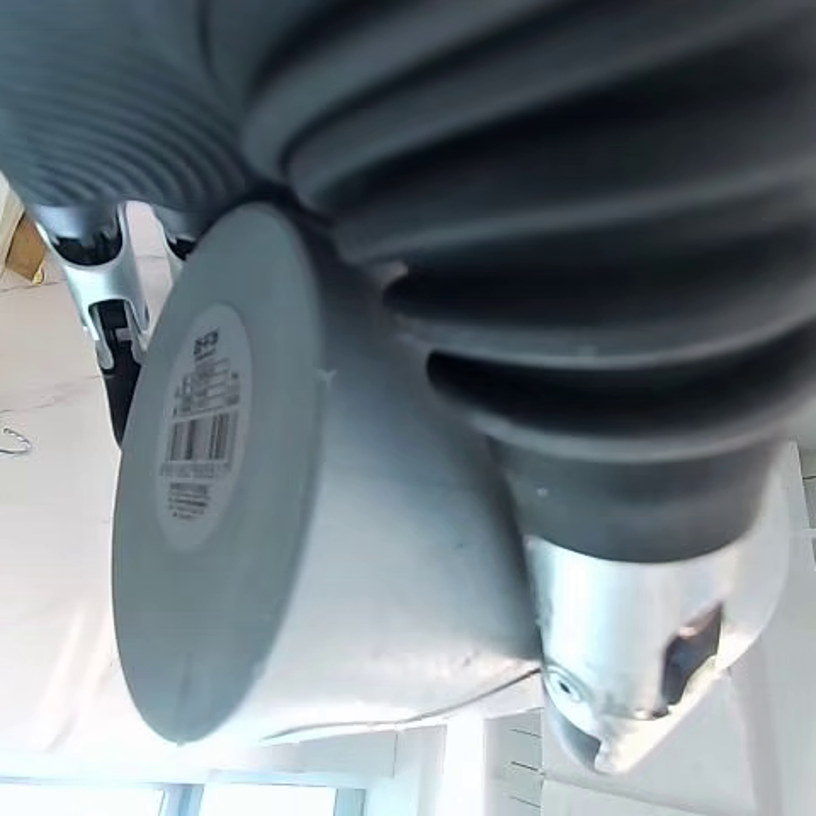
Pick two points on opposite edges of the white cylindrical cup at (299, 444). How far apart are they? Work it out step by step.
True size ≈ 7.5 cm
Edges: (267, 204), (336, 721)
Apparent size = √((336 - 267)² + (721 - 204)²) = 522 px
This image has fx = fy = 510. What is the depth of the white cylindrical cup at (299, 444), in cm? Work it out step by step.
Depth = focal length · true size / apparent size = 510 · 7.5 / 522 = 7.3 cm
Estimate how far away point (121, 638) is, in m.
0.101
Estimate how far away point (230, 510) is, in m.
0.078
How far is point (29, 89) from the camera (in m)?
0.067
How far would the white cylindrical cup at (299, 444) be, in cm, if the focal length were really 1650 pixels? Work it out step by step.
Depth = focal length · true size / apparent size = 1650 · 7.5 / 522 = 23.7 cm
